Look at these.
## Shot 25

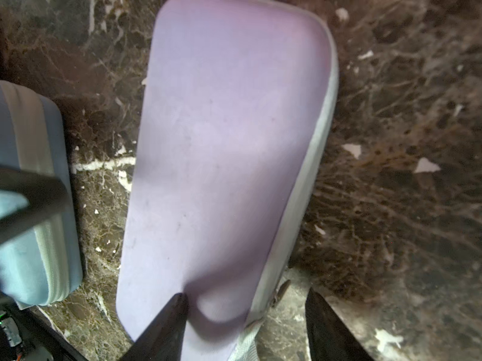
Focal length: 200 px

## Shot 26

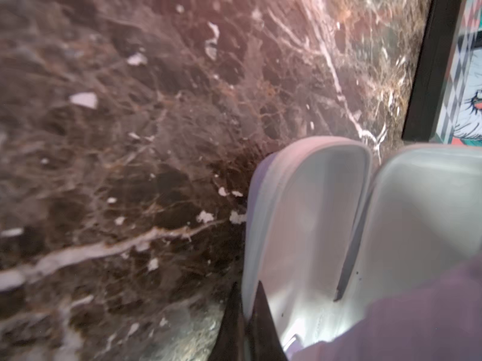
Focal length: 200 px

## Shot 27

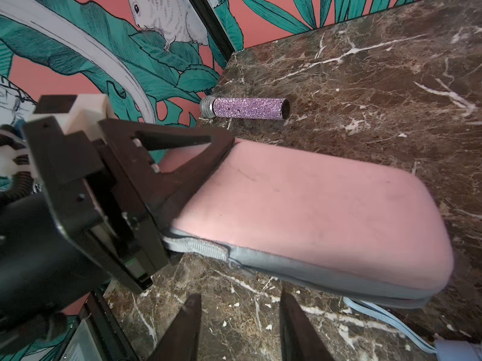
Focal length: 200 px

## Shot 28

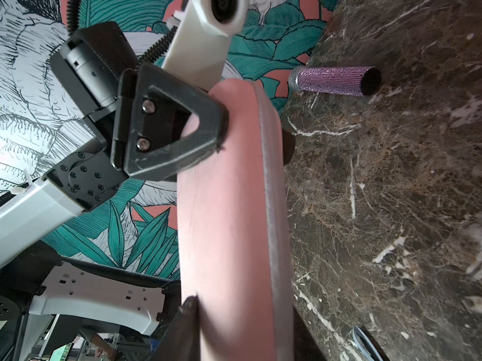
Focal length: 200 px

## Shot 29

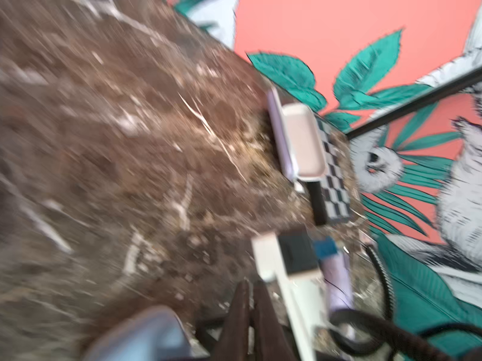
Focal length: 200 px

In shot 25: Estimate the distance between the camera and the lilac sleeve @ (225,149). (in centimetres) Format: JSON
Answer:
{"result_cm": 8.1}
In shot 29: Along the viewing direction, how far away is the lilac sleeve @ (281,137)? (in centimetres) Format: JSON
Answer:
{"result_cm": 38.6}
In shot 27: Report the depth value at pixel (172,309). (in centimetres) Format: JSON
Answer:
{"result_cm": 34.8}
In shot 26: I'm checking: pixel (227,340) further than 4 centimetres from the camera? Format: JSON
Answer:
{"result": true}
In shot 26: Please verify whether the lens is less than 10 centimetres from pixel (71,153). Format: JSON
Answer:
{"result": true}
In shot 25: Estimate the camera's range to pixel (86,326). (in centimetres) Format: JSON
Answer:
{"result_cm": 21.4}
